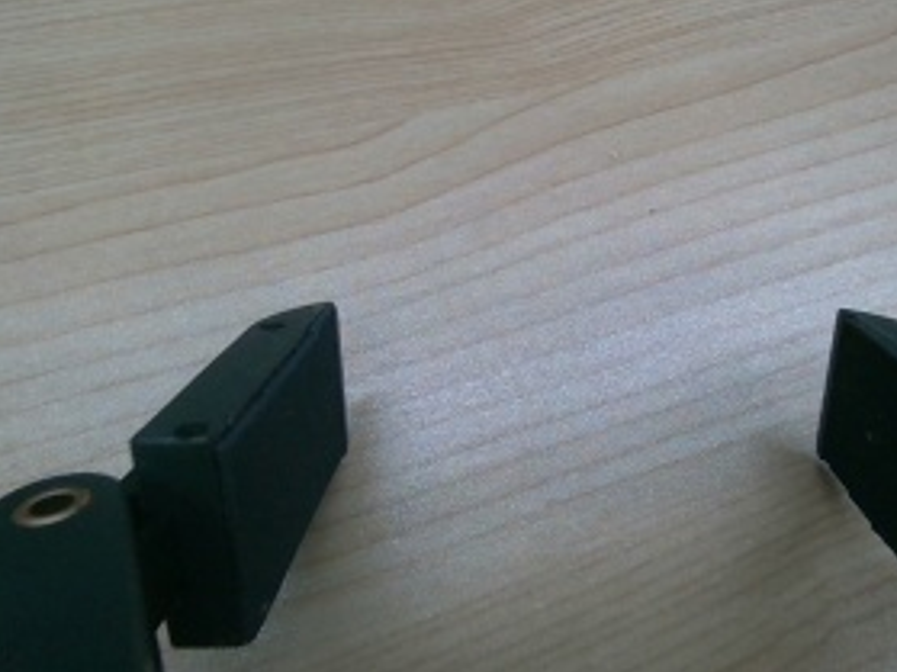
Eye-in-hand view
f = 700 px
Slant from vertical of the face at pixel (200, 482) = 47°
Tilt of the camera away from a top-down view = 26°
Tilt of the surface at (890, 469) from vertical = 3°
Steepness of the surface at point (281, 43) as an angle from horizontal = 0°
